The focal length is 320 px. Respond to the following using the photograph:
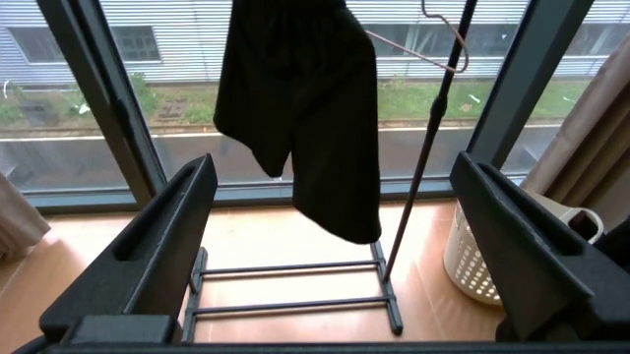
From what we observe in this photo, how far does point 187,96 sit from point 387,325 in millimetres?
1192

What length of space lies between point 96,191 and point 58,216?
231 millimetres

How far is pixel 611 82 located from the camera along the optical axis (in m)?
1.053

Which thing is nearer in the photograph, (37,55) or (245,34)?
(245,34)

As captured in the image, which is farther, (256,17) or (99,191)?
(99,191)

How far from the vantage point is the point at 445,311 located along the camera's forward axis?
1.243 m

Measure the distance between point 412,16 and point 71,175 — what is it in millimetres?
1652

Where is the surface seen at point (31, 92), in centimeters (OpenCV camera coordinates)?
(-108.6, -31.6, 121.9)

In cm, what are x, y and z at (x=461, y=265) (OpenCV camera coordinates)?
(56.5, 34.3, 120.7)

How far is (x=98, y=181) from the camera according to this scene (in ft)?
5.047

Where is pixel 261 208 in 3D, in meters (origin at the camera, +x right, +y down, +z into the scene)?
(-0.259, 0.170, 1.618)

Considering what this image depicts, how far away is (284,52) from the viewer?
644 mm

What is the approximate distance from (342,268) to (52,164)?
1.399 meters

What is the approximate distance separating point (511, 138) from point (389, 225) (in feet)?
2.118

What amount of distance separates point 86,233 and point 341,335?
126.5cm

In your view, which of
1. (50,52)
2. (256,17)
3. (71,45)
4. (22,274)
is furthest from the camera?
(22,274)

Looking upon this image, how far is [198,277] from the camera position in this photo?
4.219ft

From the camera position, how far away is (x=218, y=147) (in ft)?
4.816

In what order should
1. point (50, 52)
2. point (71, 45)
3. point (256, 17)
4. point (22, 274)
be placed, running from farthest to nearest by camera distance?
1. point (22, 274)
2. point (50, 52)
3. point (71, 45)
4. point (256, 17)

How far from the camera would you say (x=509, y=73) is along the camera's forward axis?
1266mm

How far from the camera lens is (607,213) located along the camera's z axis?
1.399 meters

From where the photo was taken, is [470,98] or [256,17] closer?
[256,17]

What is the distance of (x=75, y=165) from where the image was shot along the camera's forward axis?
4.805 feet
